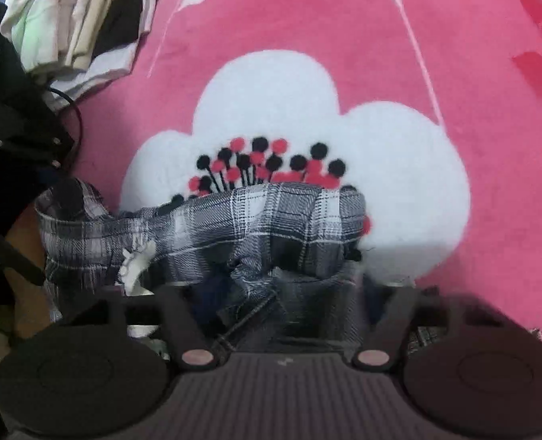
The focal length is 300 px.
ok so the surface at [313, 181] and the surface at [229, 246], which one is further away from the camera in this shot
the surface at [313, 181]
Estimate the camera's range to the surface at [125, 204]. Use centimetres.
20.5 centimetres
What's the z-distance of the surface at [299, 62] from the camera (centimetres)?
17.9 centimetres
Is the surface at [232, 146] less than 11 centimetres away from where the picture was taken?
no
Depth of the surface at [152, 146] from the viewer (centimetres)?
20.7 centimetres
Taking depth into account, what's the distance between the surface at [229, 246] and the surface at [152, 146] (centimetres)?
12.2 centimetres
